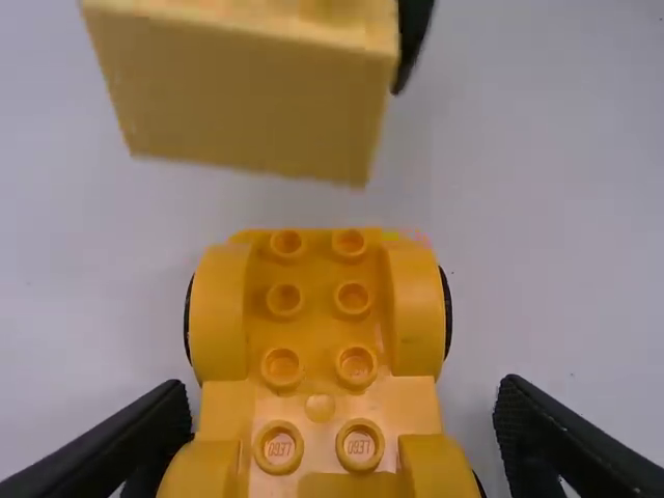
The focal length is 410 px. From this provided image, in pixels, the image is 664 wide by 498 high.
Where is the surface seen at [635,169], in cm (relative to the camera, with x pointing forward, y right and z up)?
(15.9, 11.7, 3.3)

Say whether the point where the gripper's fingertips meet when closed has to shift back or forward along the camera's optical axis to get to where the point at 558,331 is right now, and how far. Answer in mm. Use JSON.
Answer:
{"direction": "forward", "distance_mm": 24}

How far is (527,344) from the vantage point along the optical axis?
116 mm

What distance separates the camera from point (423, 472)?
0.228 ft

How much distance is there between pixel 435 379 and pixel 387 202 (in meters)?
0.072

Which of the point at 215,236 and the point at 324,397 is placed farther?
the point at 215,236

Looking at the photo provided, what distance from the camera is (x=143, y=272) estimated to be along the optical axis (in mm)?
126

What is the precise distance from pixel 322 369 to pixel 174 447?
0.036 metres

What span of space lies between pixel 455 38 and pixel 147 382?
21.1 centimetres

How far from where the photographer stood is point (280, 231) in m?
0.106

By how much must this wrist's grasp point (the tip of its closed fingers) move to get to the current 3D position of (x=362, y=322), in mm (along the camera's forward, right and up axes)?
(0, 5, 18)

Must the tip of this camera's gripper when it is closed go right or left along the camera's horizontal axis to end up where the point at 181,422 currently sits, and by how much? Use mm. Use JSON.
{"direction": "left", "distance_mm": 37}

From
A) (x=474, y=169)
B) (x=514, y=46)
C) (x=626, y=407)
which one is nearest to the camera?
(x=626, y=407)

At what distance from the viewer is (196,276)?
89mm

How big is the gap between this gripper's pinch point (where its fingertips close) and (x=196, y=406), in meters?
0.039

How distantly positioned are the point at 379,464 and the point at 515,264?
82 mm

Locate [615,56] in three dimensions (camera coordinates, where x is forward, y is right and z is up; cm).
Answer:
(20.7, 14.2, 10.1)

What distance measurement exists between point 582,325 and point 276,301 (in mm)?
91

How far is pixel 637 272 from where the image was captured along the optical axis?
0.432 ft

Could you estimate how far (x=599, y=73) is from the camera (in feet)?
0.647

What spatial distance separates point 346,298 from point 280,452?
3.7cm

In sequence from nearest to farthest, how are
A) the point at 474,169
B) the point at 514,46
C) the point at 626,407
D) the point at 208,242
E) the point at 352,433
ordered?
the point at 352,433, the point at 626,407, the point at 208,242, the point at 474,169, the point at 514,46

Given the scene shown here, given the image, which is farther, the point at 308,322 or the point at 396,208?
the point at 396,208

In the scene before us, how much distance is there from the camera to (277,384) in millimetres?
83

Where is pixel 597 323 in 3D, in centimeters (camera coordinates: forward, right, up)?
(12.1, 7.7, -2.1)

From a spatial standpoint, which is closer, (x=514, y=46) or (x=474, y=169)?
(x=474, y=169)

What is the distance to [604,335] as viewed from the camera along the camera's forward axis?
118mm
